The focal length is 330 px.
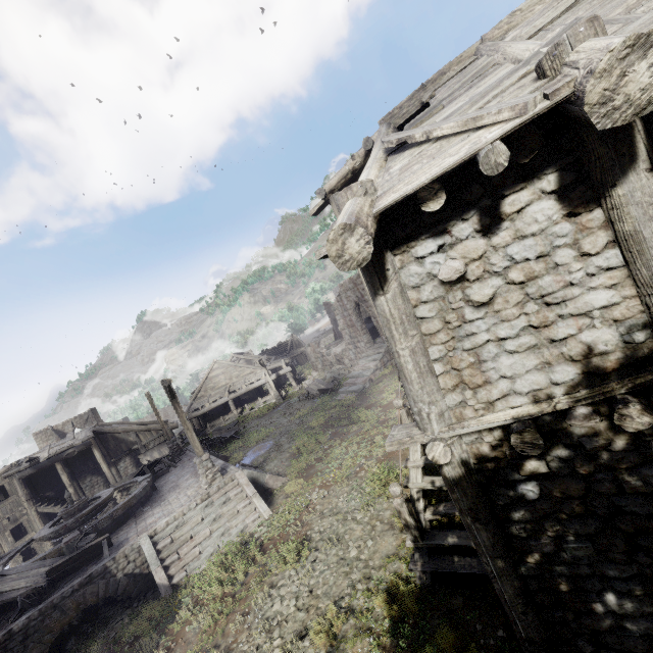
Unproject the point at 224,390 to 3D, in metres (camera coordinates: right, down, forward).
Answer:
(-10.82, 6.80, 34.81)

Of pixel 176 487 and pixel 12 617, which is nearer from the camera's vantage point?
pixel 12 617

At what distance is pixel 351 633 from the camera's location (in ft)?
21.1

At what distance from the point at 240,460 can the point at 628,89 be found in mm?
21598

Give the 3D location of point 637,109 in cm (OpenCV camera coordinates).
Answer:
(236, -164, 248)

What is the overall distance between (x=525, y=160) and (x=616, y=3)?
7.69ft

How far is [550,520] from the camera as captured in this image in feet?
12.9

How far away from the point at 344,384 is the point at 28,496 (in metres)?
23.2

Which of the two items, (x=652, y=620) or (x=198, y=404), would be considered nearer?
(x=652, y=620)

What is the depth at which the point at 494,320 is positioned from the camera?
3.85 metres

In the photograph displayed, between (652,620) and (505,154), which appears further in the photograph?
(652,620)

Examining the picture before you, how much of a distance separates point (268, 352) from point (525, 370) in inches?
2424

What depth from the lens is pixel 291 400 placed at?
3077cm

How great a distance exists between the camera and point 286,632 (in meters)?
7.12

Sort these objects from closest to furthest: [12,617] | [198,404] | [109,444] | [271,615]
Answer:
1. [271,615]
2. [12,617]
3. [109,444]
4. [198,404]

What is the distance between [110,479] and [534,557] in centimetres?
2962

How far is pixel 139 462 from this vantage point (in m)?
28.0

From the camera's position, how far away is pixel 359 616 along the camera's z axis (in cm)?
665

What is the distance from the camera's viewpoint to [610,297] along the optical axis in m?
3.31

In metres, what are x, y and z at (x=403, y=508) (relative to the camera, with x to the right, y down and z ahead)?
(1.65, 3.91, 7.00)

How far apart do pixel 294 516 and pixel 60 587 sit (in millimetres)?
7863

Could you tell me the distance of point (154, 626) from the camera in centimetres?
909

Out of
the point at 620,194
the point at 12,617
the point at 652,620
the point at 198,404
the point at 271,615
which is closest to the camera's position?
the point at 620,194
